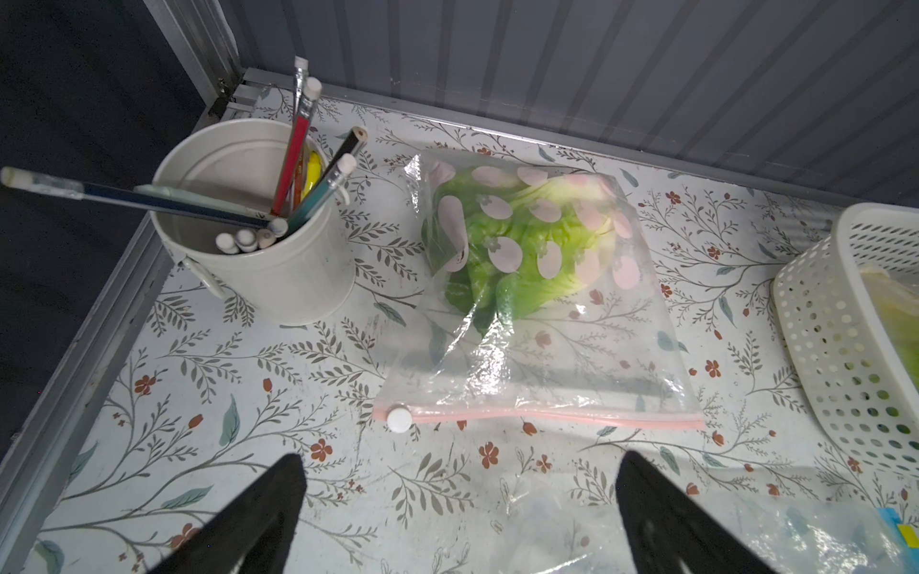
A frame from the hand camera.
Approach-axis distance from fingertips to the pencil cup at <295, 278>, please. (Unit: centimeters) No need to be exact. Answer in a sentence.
The pencil cup at <295, 278> lies ahead of the gripper tips, along the gripper axis, by 13 cm.

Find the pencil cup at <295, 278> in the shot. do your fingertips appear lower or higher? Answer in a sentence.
The fingertips are lower in the shot.

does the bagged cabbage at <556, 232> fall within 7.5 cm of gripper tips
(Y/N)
N

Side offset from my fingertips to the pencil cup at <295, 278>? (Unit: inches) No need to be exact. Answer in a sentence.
With respect to the gripper tips, the lateral displacement of the pencil cup at <295, 278> is 4 in to the left.

